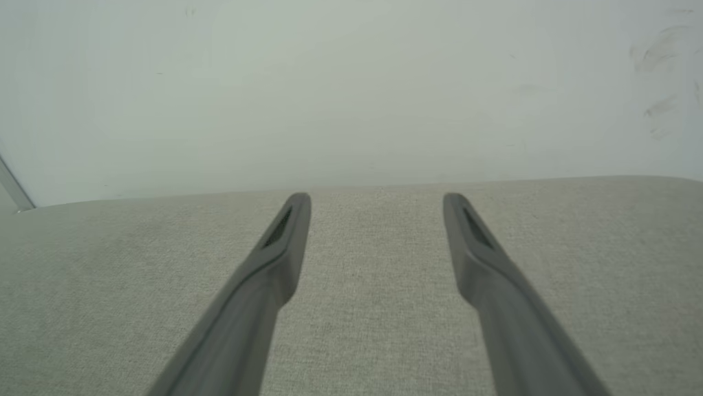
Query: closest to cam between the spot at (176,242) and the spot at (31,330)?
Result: the spot at (31,330)
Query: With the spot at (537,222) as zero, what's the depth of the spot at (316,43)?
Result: 22.2 cm
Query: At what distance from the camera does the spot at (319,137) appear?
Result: 63.6 cm
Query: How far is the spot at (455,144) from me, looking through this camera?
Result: 59.4 cm
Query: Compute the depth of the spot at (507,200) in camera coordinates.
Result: 37.5 cm
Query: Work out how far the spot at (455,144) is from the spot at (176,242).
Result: 45.5 cm
